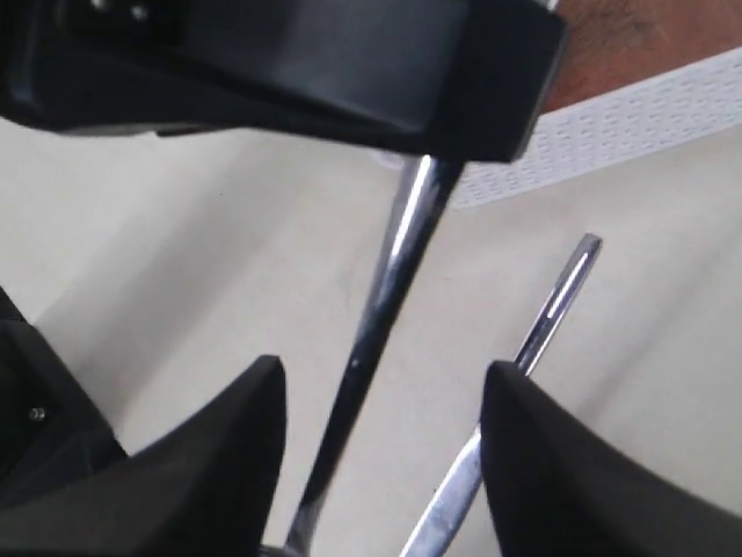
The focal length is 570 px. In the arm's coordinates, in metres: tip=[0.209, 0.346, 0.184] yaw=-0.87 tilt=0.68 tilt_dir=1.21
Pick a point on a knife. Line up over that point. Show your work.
Knife: at (545, 326)
Where the gripper would land: (501, 402)
Gap right in the image ≈ 0.024 m
Gap up in the image ≈ 0.039 m
Image right, in the arm's axes = (cos(yaw), sin(yaw)) = (cos(-0.87), sin(-0.87)) = (0.645, -0.764)
Image up, in the arm's axes = (-sin(yaw), cos(yaw)) = (0.764, 0.645)
Move = gap right · image right + gap up · image up = 0.024 · (0.645, -0.764) + 0.039 · (0.764, 0.645) = (0.045, 0.007) m
New position = tip + move = (0.209, 0.346) + (0.045, 0.007) = (0.254, 0.353) m
Distance to move = √(0.045² + 0.007²) = 0.046 m
Lined up already (within 0.02 m)? 0.046 ≥ 0.02, so no
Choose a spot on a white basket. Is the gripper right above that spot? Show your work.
White basket: at (603, 129)
Where the gripper would land: (501, 402)
Gap right in the image ≈ 0.056 m
Gap up in the image ≈ 0.123 m
Image right, in the arm's axes = (cos(yaw), sin(yaw)) = (cos(-0.87), sin(-0.87)) = (0.645, -0.764)
Image up, in the arm's axes = (-sin(yaw), cos(yaw)) = (0.764, 0.645)
Move = gap right · image right + gap up · image up = 0.056 · (0.645, -0.764) + 0.123 · (0.764, 0.645) = (0.130, 0.037) m
New position = tip + move = (0.209, 0.346) + (0.130, 0.037) = (0.339, 0.383) m
Distance to move = √(0.130² + 0.037²) = 0.135 m
Lined up (within 0.02 m)? 0.135 ≥ 0.02, so no
